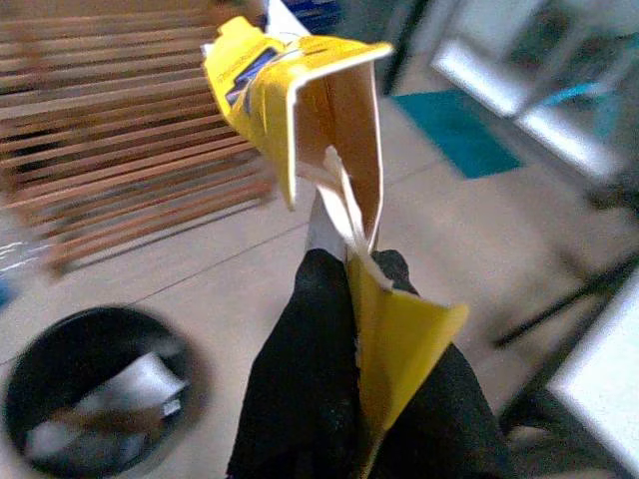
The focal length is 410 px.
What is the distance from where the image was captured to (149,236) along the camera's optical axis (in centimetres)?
100.7

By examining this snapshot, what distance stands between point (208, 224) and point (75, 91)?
480mm

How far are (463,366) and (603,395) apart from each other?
0.810 ft

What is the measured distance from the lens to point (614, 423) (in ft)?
0.781

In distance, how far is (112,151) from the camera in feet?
2.789

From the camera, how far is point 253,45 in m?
0.170

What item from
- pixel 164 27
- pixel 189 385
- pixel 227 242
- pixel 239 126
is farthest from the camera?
pixel 227 242

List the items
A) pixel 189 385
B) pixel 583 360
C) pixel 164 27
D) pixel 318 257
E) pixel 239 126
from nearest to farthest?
pixel 318 257
pixel 239 126
pixel 583 360
pixel 189 385
pixel 164 27

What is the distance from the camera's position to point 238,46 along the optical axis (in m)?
0.180

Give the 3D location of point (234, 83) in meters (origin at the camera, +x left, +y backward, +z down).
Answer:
(0.031, -0.153, -0.058)

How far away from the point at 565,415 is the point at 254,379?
0.268 m

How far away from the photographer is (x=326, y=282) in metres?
0.076

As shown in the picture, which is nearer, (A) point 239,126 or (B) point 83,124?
(A) point 239,126

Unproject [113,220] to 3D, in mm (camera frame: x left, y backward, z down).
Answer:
(497, -995, -39)

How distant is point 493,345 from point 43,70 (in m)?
1.078

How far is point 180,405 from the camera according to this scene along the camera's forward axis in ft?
2.504

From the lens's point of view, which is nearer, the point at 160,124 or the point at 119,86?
the point at 119,86

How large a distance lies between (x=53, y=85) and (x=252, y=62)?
62.7 centimetres

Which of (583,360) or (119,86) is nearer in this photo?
(583,360)

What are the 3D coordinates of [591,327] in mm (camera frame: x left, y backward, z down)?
(-198, -287, 66)

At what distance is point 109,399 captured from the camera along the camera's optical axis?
74.5 cm

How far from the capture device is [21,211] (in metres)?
0.722

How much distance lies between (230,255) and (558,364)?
842mm
